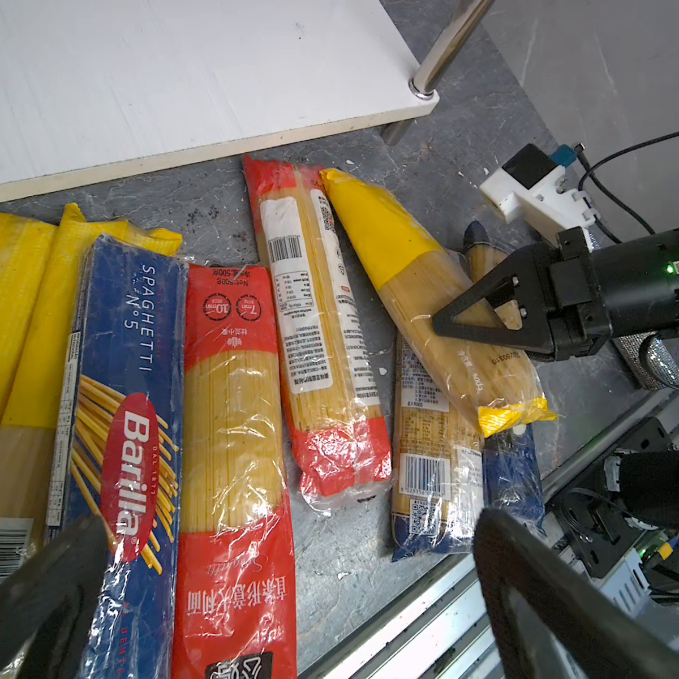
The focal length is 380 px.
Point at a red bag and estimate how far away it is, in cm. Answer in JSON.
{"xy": [235, 412], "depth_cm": 26.8}
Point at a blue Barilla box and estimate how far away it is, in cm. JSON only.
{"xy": [127, 382], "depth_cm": 22.5}
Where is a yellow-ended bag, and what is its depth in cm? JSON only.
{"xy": [408, 276], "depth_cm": 32.1}
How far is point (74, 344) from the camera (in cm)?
22.5
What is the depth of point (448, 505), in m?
0.295
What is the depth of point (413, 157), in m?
0.466
